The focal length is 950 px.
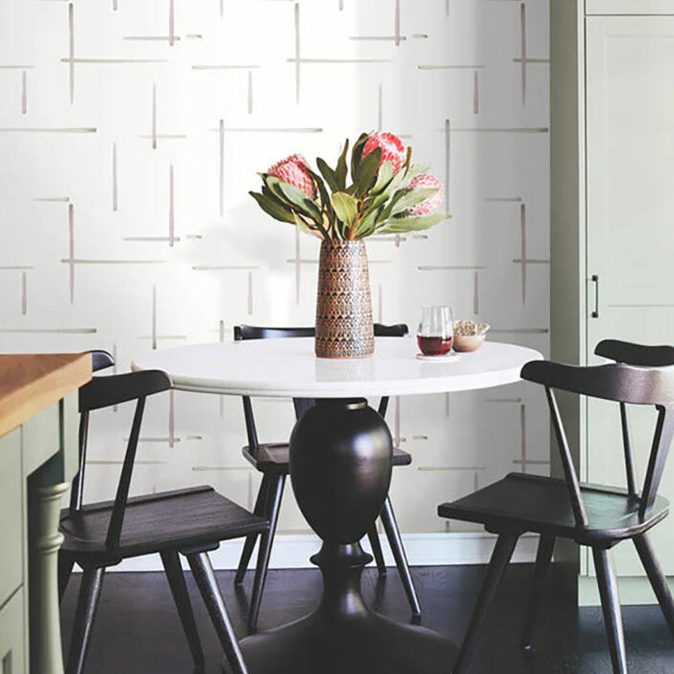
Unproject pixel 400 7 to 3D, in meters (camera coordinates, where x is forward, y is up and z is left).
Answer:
(3.21, 1.12, -0.22)

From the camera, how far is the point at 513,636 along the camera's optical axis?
2592 mm

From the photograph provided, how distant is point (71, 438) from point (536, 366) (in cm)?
99

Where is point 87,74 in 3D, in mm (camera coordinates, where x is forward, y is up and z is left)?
(3173, 879, 837)

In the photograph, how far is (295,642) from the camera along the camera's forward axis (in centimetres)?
232

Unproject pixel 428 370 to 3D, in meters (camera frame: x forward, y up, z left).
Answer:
(1.96, -0.07, -0.19)

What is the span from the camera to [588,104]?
2738mm

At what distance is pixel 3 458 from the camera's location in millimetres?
989

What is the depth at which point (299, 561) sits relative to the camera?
3242 mm

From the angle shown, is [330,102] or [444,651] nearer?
[444,651]

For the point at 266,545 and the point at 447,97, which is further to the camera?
the point at 447,97

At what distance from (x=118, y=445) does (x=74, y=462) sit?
6.56 ft

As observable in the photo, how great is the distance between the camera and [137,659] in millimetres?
2485

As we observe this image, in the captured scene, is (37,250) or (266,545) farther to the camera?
(37,250)

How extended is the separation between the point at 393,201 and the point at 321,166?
0.18 m

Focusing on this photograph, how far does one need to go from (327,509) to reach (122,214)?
1.45 metres

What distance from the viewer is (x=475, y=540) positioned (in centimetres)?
328

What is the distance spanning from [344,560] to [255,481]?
962mm

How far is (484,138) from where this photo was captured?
3.23 metres

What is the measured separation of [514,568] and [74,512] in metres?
1.65

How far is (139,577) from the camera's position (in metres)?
3.16
